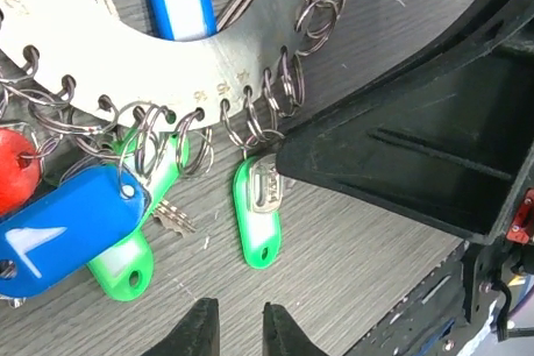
measured fingertip distance to the keys @ column 55, row 229 (cm) ... 6
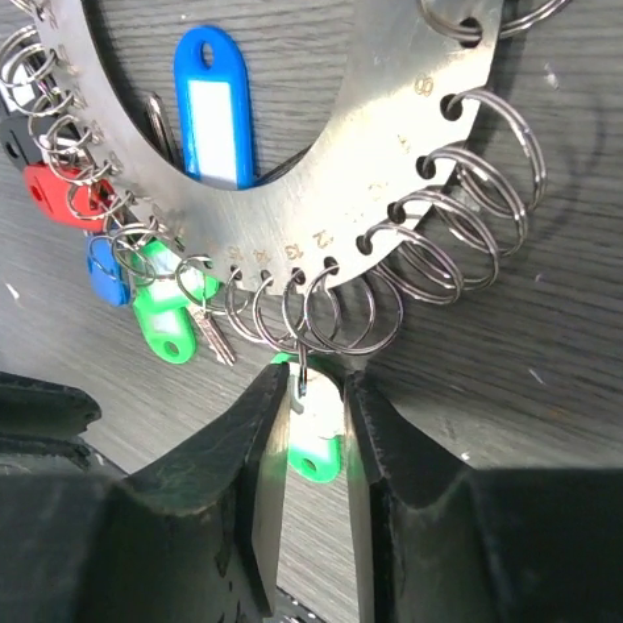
measured fingertip distance to the green tag @ column 314, row 451 (cm) ... 3
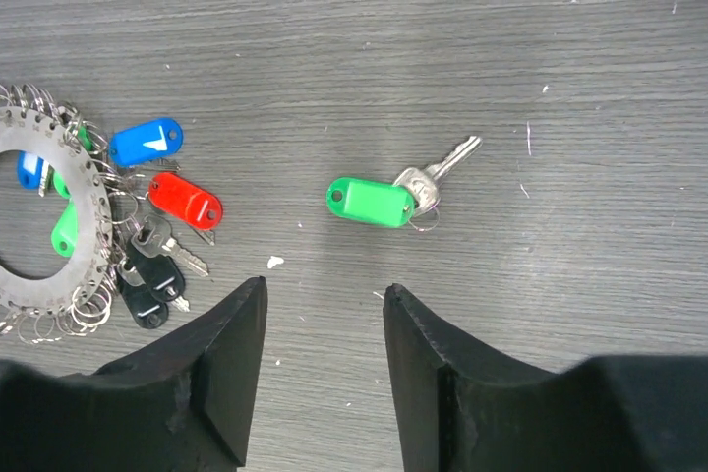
measured fingertip distance to the loose green-tagged key @ column 373, row 203 (cm) ... 9
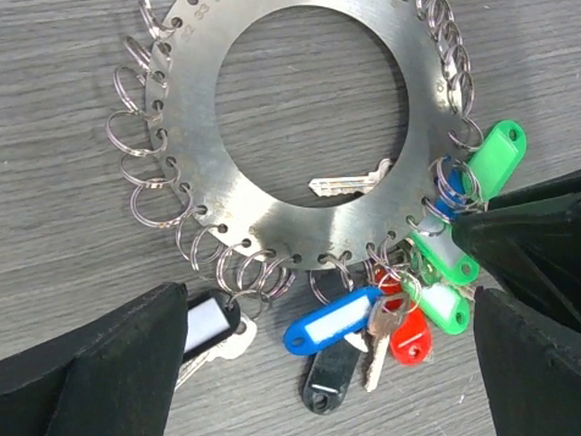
measured fingertip distance to the keys @ column 332, row 319 (cm) ... 8
